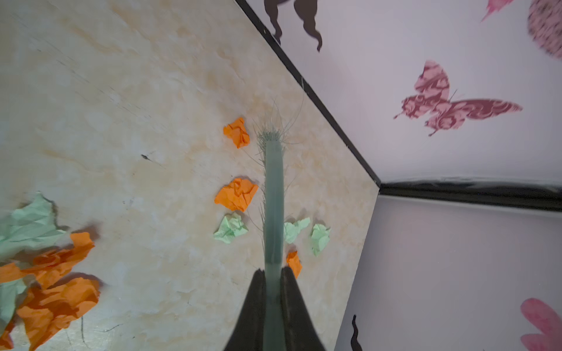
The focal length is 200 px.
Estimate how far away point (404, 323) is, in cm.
47.4
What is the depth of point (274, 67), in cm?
39.4
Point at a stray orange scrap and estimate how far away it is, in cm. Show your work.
Pixel: (235, 130)
Opposite edges: (232, 123), (243, 146)
Size in the image = sqrt((243 - 232)^2 + (146 - 123)^2) = 25 px
Actual size: about 4.4 cm
Depth = focal length * actual size / size in the image = 200 * 4.4 / 25 = 35.2 cm
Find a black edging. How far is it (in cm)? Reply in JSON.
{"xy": [313, 95], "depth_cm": 47.1}
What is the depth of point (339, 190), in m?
0.507
